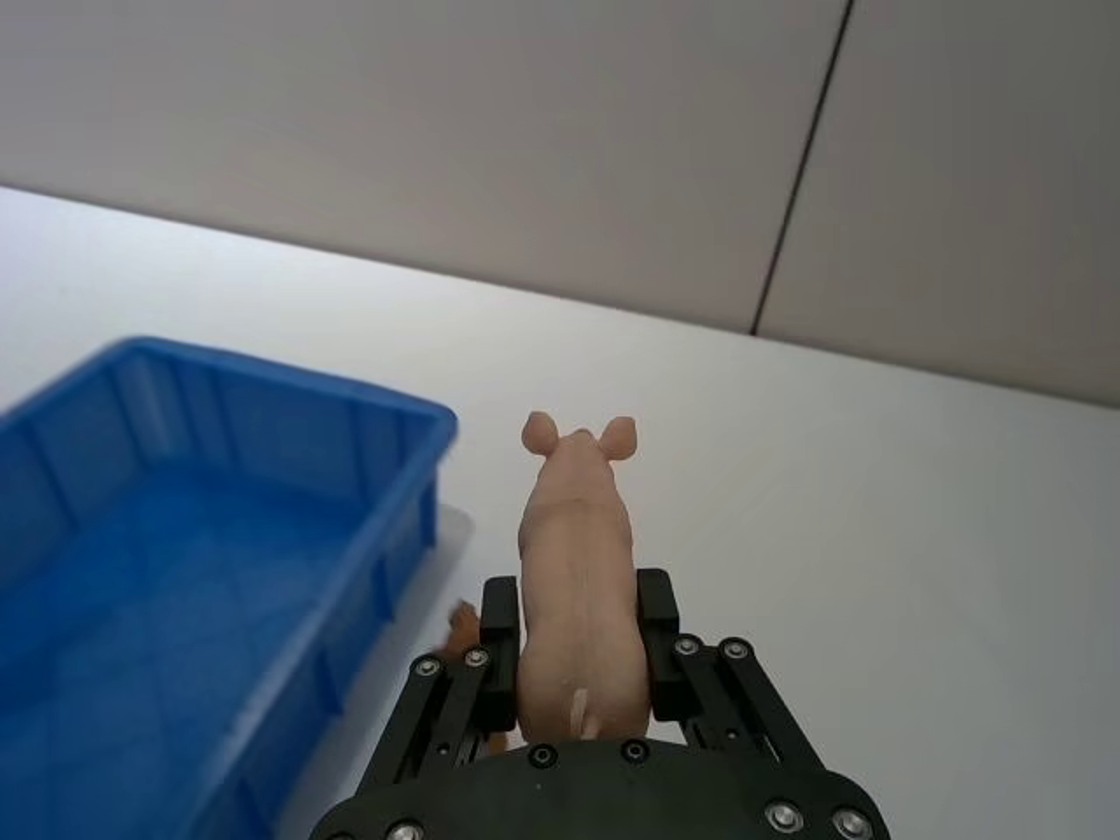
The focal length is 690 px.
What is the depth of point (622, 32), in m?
0.45
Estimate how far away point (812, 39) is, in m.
0.43
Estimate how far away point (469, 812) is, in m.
0.10
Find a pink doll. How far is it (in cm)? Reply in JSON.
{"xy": [576, 527], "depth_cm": 16.7}
